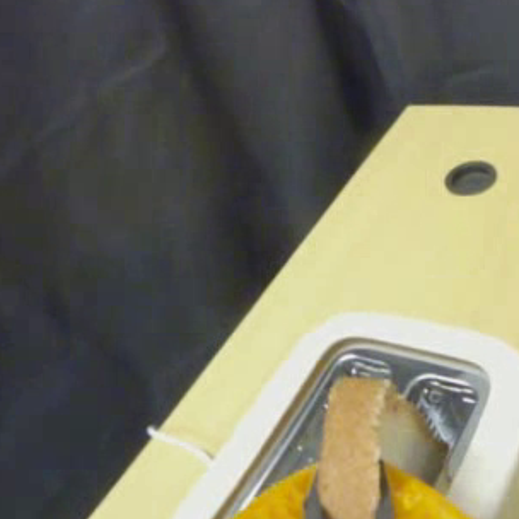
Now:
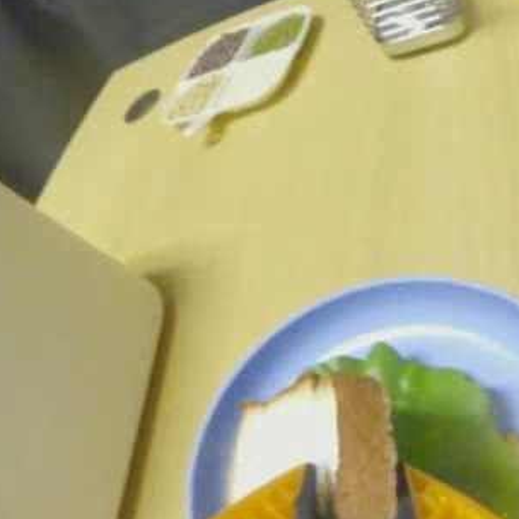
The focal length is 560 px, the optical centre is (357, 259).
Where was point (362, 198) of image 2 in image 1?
out of view
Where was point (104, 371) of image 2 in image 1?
out of view
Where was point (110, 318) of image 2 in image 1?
out of view
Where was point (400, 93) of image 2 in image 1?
out of view
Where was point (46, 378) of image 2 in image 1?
out of view
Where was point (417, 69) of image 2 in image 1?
out of view
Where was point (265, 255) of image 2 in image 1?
out of view
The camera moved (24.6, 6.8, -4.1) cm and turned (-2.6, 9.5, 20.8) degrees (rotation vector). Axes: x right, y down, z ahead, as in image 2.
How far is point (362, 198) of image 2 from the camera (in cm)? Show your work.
Match in image 1: out of view, so can't triangulate
Depth by eye: about 35.8 cm
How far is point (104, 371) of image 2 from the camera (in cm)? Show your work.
Match in image 1: out of view, so can't triangulate
Depth by eye: about 30.3 cm
